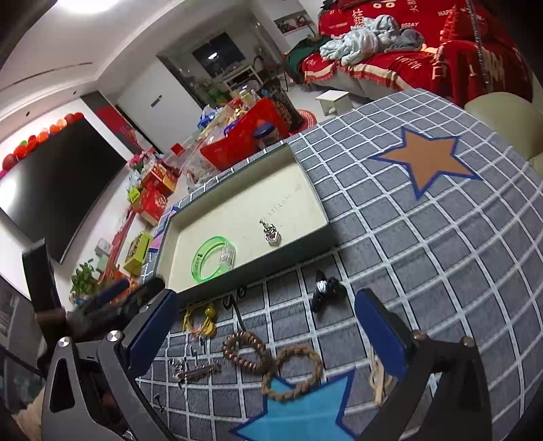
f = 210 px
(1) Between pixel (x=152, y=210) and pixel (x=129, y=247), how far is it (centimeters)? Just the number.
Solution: 51.3
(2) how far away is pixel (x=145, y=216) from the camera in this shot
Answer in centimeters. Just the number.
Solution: 203.2
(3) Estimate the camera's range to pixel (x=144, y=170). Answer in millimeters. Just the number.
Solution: 2306
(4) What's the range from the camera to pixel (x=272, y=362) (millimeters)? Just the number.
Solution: 165
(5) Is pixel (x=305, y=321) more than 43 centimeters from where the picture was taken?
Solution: no
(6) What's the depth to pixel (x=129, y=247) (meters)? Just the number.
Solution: 1.771
